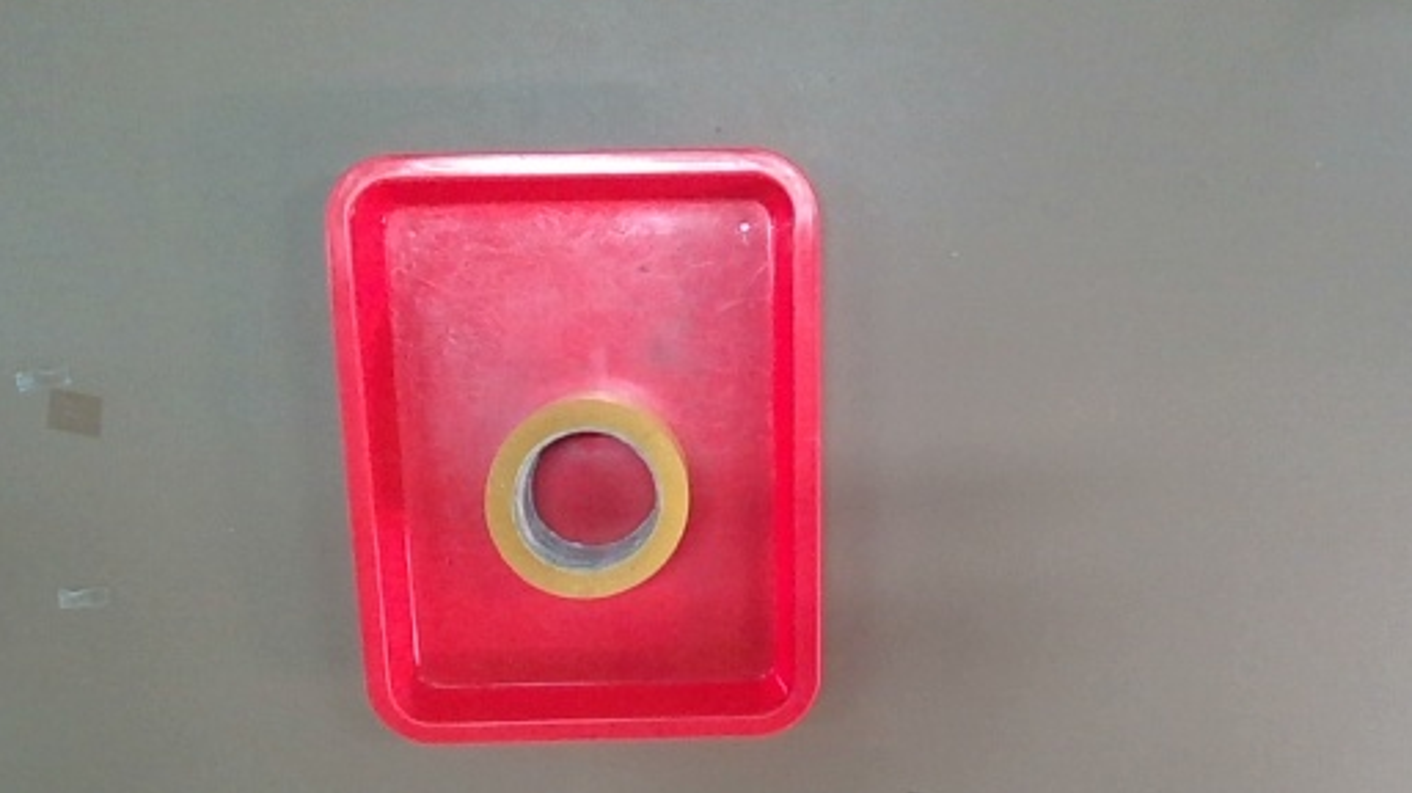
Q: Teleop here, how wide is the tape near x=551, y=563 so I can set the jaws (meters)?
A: Roughly 0.111 m
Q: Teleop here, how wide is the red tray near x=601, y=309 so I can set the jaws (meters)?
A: Roughly 0.264 m
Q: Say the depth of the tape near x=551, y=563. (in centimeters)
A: Roughly 59.7 cm
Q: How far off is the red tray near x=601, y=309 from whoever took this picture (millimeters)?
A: Roughly 609 mm
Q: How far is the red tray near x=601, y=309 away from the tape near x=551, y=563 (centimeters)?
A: Roughly 14.7 cm
